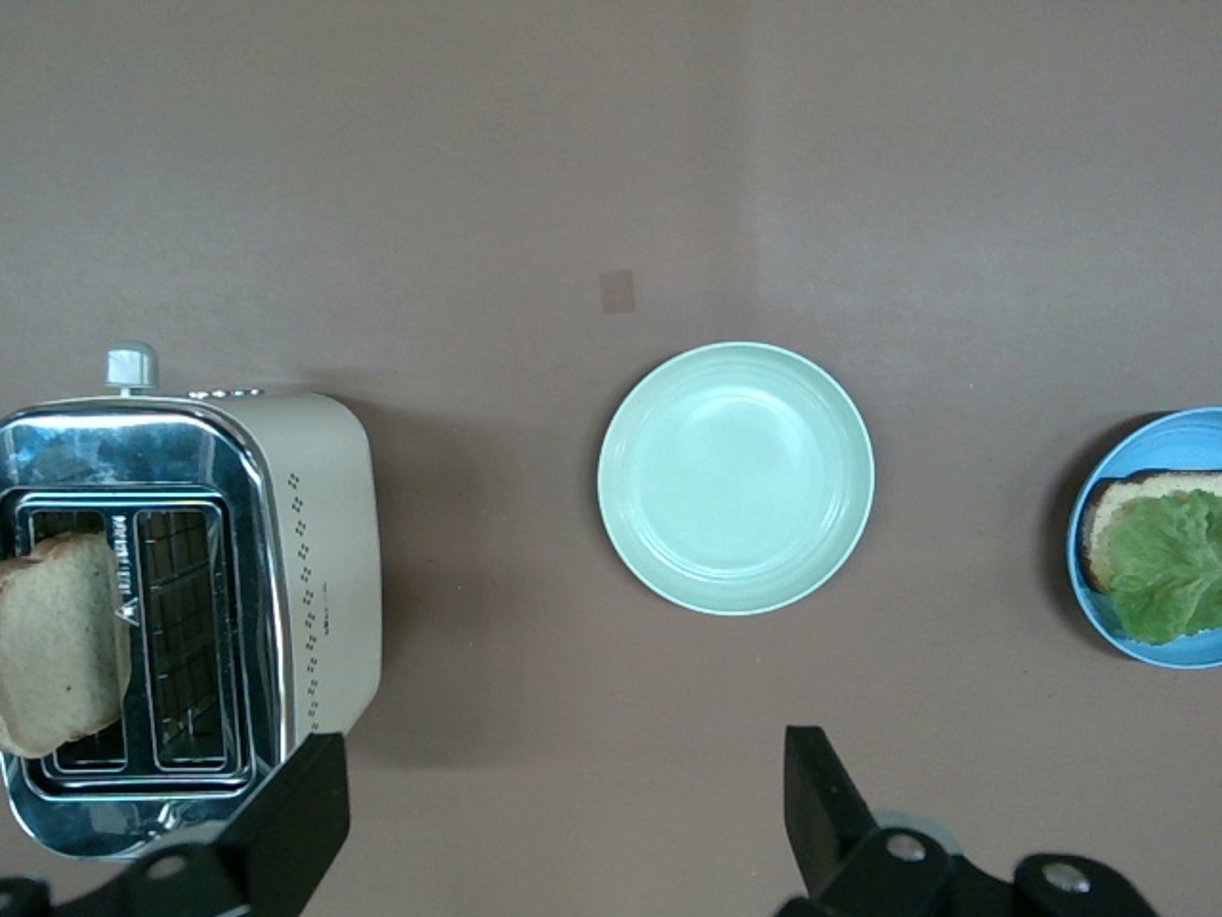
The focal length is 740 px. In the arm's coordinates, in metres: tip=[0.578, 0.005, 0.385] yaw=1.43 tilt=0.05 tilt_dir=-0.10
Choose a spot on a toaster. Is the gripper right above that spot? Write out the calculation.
Toaster: pixel (226, 495)
Where the gripper would land: (602, 482)
Gap right in the image ≈ -0.183 m
Gap up in the image ≈ 0.023 m
Image right, in the arm's axes = (cos(yaw), sin(yaw)) = (cos(1.43), sin(1.43)) = (0.140, 0.990)
Image up, in the arm's axes = (-sin(yaw), cos(yaw)) = (-0.990, 0.140)
Move = gap right × image right + gap up × image up = -0.183 × (0.140, 0.990) + 0.023 × (-0.990, 0.140) = (-0.048, -0.178) m
Target = tip + move = (0.578, 0.005) + (-0.048, -0.178) = (0.530, -0.173) m
Length of the move = √((-0.048)² + (-0.178)²) = 0.184 m
Lined up (within 0.02 m)? 0.184 ≥ 0.02, so no
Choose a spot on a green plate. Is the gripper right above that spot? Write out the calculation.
Green plate: pixel (736, 463)
Where the gripper would land: (602, 482)
Gap right in the image ≈ 0.099 m
Gap up in the image ≈ 0.010 m
Image right, in the arm's axes = (cos(yaw), sin(yaw)) = (cos(1.43), sin(1.43)) = (0.140, 0.990)
Image up, in the arm's axes = (-sin(yaw), cos(yaw)) = (-0.990, 0.140)
Move = gap right × image right + gap up × image up = 0.099 × (0.140, 0.990) + 0.010 × (-0.990, 0.140) = (0.004, 0.099) m
Target = tip + move = (0.578, 0.005) + (0.004, 0.099) = (0.582, 0.104) m
Length of the move = √(0.004² + 0.099²) = 0.099 m
Lined up (within 0.02 m)? 0.099 ≥ 0.02, so no
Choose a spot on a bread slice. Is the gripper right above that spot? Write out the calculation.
Bread slice: pixel (65, 648)
Where the gripper would land: (602, 482)
Gap right in the image ≈ -0.265 m
Gap up in the image ≈ -0.052 m
Image right, in the arm's axes = (cos(yaw), sin(yaw)) = (cos(1.43), sin(1.43)) = (0.140, 0.990)
Image up, in the arm's axes = (-sin(yaw), cos(yaw)) = (-0.990, 0.140)
Move = gap right × image right + gap up × image up = -0.265 × (0.140, 0.990) + (-0.052) × (-0.990, 0.140) = (0.014, -0.270) m
Target = tip + move = (0.578, 0.005) + (0.014, -0.270) = (0.592, -0.265) m
Length of the move = √(0.014² + (-0.270)²) = 0.270 m
Lined up (within 0.02 m)? 0.270 ≥ 0.02, so no
